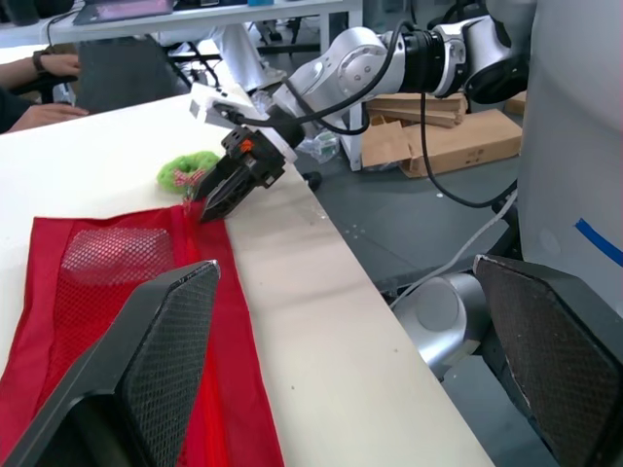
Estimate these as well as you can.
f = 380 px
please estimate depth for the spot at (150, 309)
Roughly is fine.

3 in

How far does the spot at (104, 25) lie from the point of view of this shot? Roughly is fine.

41 in

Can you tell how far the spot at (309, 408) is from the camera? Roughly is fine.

10 in

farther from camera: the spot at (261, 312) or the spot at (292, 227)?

The spot at (292, 227)

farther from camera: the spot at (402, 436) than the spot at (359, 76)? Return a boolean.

False

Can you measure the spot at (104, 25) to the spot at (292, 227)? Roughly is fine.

42 in

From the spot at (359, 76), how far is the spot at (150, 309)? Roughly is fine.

13 in

